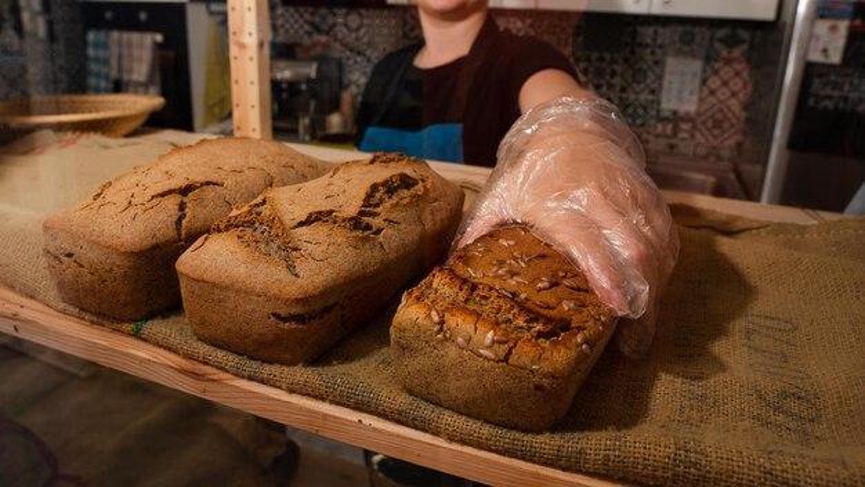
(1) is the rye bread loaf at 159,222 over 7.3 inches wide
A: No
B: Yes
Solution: A
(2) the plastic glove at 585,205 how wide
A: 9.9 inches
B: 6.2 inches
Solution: B
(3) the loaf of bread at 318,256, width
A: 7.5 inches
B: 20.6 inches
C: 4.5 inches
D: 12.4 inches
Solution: C
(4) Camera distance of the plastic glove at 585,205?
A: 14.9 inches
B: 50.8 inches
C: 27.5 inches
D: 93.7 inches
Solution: C
